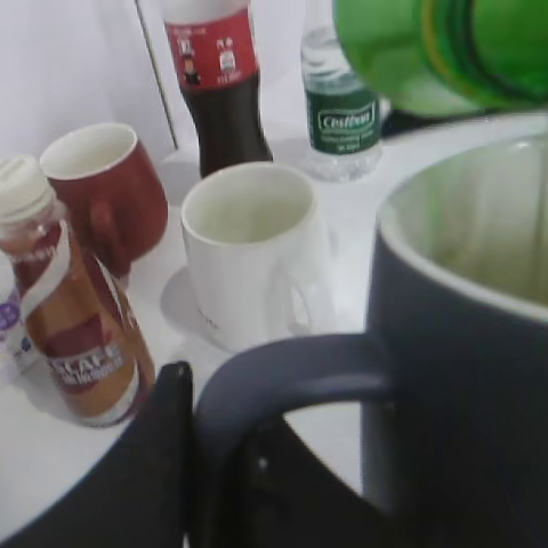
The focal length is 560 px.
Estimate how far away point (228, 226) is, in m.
0.37
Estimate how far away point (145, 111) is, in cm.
53.7
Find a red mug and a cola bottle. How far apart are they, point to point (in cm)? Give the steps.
Red mug: pixel (99, 171), depth ≈ 40.0 cm
Cola bottle: pixel (209, 31), depth ≈ 37.6 cm
Gap across the image ≈ 11.8 cm
Depth gap = 40.0 − 37.6 = 2.4 cm
Distance = √(gap across the image² + depth gap²) = √(11.8² + 2.4²) = 12.0 cm
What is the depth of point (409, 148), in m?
0.48
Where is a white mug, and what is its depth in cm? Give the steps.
Pixel: (247, 276)
Edge pixels: (190, 268), (327, 239)
Size in the image = √((327 − 190)² + (268 − 239)²) = 140 px
Physical size ≈ 8.1 cm
Depth = focal length × physical size / size in the image = 560 × 8.1 / 140 = 32.4 cm
